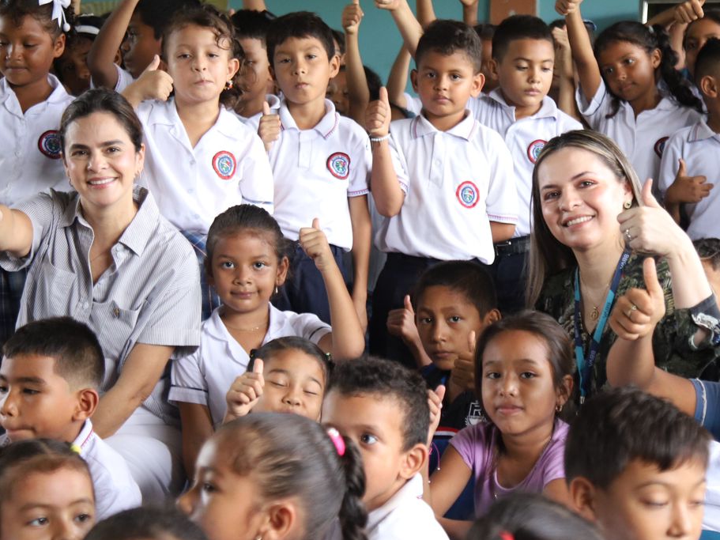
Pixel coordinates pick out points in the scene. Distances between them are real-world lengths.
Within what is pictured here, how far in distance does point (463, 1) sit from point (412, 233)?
1.46m

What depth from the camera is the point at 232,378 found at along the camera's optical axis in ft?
10.0

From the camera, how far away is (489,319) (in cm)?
327

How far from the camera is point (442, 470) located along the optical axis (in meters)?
2.58

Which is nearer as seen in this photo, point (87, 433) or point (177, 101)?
point (87, 433)

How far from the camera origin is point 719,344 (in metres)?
2.56

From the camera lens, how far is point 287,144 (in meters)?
3.78

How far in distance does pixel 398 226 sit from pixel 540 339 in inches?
51.9

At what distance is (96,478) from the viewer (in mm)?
2422

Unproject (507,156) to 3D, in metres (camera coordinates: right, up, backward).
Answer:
(0.48, 0.37, -3.89)

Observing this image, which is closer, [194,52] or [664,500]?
[664,500]

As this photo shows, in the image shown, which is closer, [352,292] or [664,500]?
[664,500]

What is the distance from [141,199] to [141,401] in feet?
1.77

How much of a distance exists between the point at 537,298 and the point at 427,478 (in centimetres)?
63

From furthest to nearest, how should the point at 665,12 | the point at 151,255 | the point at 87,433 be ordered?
the point at 665,12
the point at 151,255
the point at 87,433

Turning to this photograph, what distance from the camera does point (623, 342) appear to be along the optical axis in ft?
7.84

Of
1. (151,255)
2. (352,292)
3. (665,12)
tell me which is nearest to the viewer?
(151,255)

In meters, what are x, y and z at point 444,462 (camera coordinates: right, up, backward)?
(0.18, -0.42, -2.61)

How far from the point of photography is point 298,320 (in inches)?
128

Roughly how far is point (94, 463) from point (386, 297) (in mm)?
1534

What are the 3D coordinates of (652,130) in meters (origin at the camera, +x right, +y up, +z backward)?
(0.99, 0.47, -4.04)

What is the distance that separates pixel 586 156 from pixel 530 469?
28.3 inches

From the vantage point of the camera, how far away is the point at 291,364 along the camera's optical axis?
8.84 feet
